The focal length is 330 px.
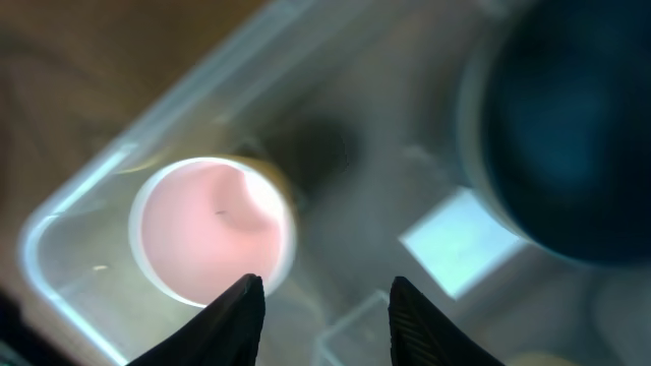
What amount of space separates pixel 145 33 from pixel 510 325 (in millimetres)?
392

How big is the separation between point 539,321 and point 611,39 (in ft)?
0.773

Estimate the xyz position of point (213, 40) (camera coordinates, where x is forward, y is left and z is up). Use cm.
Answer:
(25.1, 8.3, 10.8)

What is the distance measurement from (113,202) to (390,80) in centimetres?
24.4

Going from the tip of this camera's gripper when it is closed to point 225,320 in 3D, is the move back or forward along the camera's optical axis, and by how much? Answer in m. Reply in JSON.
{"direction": "back", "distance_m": 0.030}

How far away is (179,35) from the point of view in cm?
24.9

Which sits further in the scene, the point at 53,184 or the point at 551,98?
the point at 53,184

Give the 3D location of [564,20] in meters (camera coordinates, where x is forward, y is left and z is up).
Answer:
(0.200, -0.148, 0.098)

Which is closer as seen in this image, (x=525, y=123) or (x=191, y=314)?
(x=525, y=123)

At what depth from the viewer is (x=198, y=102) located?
0.844ft

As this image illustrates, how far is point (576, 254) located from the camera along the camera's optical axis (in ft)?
0.625

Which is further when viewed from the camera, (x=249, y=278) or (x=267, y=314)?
(x=267, y=314)

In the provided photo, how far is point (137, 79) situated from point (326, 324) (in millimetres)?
254

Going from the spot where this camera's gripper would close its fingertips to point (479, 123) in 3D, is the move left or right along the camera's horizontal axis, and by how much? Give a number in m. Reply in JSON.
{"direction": "right", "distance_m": 0.085}

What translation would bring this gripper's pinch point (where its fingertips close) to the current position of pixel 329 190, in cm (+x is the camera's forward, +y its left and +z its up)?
(17.6, -0.6, 2.7)

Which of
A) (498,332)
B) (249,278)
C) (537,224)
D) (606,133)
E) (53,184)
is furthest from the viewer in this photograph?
(498,332)

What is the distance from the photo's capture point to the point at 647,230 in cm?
20.2

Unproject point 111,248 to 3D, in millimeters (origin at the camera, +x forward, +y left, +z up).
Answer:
(274, 177, -56)

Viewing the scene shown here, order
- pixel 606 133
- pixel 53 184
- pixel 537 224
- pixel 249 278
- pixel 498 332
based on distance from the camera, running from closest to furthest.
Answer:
1. pixel 249 278
2. pixel 537 224
3. pixel 606 133
4. pixel 53 184
5. pixel 498 332

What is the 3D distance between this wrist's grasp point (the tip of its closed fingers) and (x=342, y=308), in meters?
0.207

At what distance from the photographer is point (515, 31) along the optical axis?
0.603 ft

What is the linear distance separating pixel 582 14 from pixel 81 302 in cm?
42.8

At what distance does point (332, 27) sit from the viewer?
9.90 inches

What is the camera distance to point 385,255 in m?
0.280

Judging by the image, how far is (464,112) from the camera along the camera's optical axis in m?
0.264

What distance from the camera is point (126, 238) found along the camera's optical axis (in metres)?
0.273

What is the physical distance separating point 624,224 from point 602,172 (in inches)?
1.72
